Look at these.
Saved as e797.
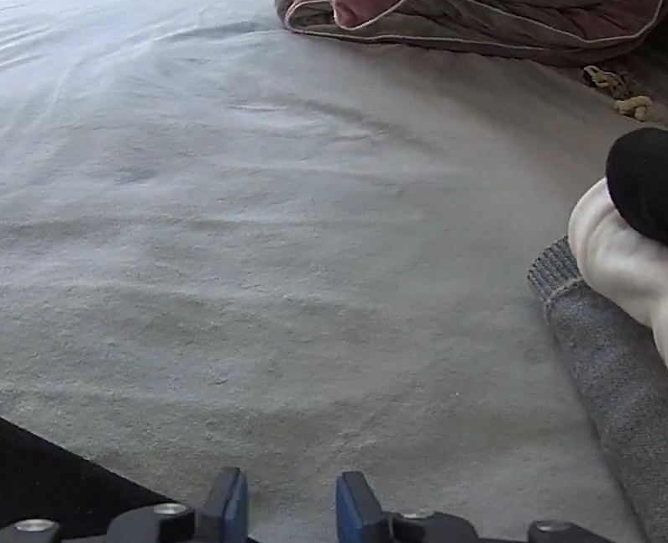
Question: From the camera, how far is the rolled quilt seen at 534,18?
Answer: about 64.1 centimeters

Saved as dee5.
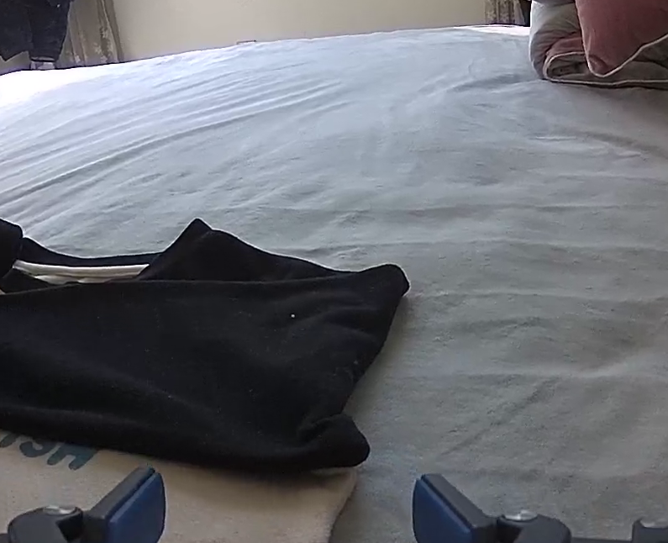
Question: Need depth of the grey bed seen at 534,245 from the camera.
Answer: about 35.0 centimeters

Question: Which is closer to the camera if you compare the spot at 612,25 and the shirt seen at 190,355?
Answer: the shirt seen at 190,355

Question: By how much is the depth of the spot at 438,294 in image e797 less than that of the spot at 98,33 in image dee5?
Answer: 218.9 centimeters

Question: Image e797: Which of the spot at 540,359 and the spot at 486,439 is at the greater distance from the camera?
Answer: the spot at 540,359

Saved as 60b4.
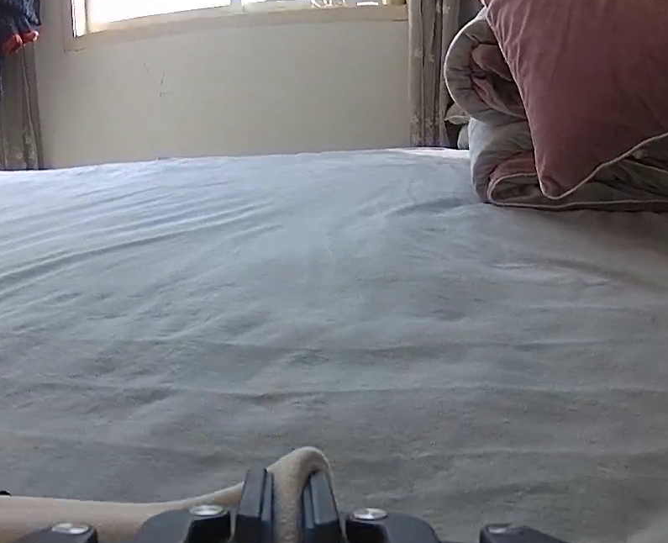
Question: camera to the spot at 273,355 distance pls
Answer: about 35.7 centimeters

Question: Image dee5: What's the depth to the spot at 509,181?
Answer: about 44.7 centimeters

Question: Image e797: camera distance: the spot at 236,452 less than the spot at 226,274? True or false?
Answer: true

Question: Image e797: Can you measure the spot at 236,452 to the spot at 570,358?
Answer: about 12.4 centimeters

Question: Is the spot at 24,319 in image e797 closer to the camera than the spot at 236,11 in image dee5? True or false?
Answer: true

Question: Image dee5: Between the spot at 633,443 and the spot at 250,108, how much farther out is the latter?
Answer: about 55.8 centimeters

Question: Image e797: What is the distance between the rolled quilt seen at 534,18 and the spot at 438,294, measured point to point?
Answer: about 52.2 centimeters

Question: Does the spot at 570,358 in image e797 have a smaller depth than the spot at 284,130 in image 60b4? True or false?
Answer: true

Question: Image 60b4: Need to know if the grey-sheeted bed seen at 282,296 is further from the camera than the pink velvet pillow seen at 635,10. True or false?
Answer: false

